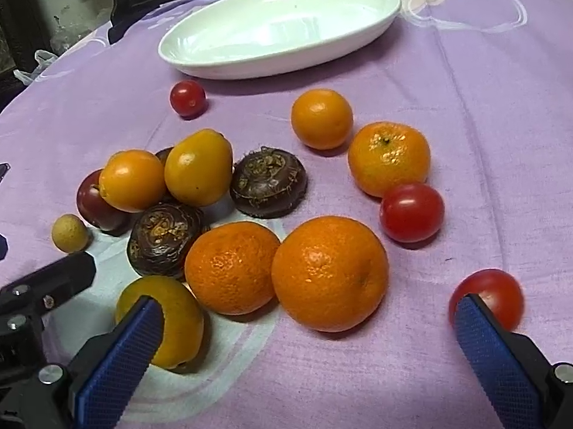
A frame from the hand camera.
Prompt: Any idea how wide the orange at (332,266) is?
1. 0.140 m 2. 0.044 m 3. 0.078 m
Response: 2

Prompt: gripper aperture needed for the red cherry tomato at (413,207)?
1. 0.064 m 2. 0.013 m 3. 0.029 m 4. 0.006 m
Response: 3

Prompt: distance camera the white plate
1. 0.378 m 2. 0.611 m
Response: 1

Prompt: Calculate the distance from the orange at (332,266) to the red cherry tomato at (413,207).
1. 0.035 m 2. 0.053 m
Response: 2

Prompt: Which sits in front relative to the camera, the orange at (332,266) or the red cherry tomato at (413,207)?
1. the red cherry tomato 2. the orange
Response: 2

